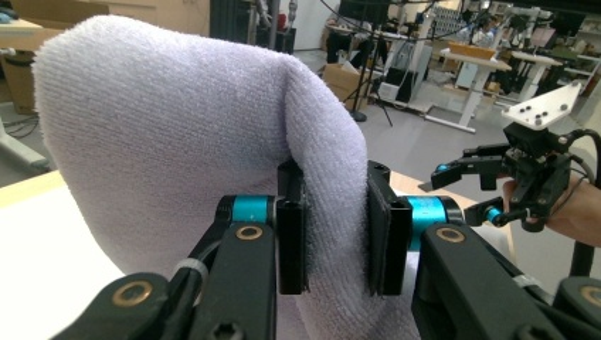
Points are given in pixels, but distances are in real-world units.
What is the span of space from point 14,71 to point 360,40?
317.5cm

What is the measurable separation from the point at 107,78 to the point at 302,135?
5.9 cm

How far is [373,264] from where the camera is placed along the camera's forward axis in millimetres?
84

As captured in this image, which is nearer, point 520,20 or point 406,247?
point 406,247

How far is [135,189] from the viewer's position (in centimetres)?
10.0

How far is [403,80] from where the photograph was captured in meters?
3.269

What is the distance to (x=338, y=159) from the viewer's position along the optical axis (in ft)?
0.287

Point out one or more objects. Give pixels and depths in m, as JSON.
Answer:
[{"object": "towel", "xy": [176, 142], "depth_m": 0.094}]

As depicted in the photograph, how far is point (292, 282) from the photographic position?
0.082m

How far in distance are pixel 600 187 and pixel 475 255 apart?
1.315 feet

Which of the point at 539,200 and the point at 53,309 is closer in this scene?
the point at 53,309

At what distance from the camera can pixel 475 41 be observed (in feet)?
10.178

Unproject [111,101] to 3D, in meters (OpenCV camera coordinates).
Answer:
(-0.055, -0.020, 0.089)

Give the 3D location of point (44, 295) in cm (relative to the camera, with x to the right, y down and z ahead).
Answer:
(-20.7, 10.1, 24.6)

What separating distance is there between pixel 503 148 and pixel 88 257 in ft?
1.494

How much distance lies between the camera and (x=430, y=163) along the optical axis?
2.213 meters

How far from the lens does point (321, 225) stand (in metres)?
0.084

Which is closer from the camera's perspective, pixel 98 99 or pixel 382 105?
pixel 98 99
